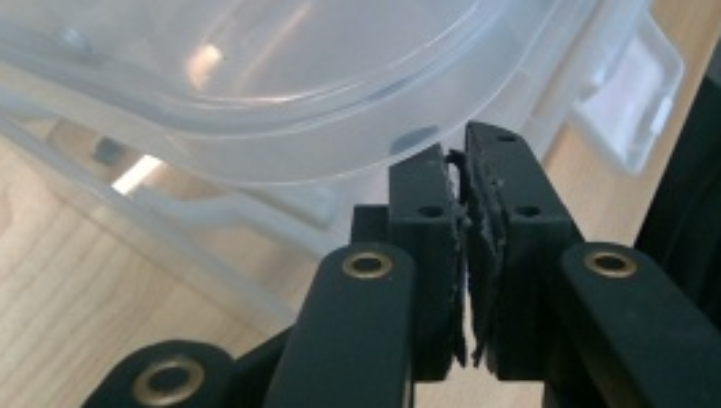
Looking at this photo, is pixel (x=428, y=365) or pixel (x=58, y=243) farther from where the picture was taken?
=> Pixel (x=58, y=243)
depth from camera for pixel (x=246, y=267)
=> 265 millimetres
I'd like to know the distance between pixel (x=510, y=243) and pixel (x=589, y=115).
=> 162 millimetres
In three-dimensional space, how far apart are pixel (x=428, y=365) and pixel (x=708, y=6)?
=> 382 millimetres
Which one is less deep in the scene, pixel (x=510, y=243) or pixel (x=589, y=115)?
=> Pixel (x=510, y=243)
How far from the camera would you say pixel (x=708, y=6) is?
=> 360 millimetres
